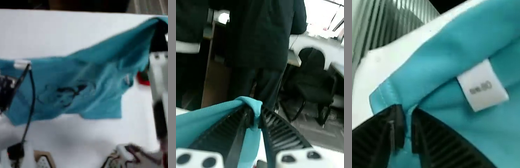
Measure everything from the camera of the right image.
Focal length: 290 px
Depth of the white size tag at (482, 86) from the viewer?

Roughly 13.5 cm

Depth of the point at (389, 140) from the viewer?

Roughly 11.8 cm

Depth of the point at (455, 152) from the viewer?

Roughly 10.0 cm

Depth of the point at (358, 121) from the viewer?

Roughly 64.8 cm

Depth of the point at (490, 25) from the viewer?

Roughly 12.6 cm

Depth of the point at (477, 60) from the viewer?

Roughly 13.1 cm

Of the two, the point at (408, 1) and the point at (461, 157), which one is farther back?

The point at (408, 1)

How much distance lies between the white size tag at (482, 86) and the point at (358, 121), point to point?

Roughly 55.5 cm

